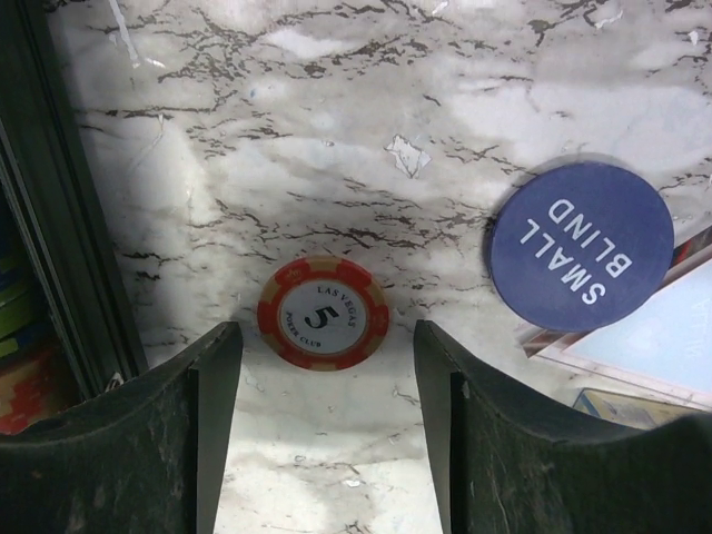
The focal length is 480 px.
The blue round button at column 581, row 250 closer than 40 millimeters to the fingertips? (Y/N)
N
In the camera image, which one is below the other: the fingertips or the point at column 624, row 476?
the point at column 624, row 476
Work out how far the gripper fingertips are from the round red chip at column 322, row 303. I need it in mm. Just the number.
10
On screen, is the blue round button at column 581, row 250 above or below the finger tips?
above
